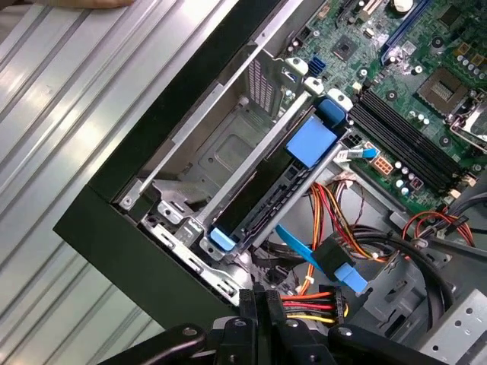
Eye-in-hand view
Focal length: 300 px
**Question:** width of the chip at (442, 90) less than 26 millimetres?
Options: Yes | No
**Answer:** No

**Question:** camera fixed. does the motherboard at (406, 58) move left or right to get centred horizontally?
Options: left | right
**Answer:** left

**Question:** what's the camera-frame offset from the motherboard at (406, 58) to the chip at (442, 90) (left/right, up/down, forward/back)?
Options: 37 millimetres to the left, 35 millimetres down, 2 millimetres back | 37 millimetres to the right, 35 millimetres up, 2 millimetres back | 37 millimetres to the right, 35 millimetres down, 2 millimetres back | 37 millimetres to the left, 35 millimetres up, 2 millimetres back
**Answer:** 37 millimetres to the right, 35 millimetres down, 2 millimetres back

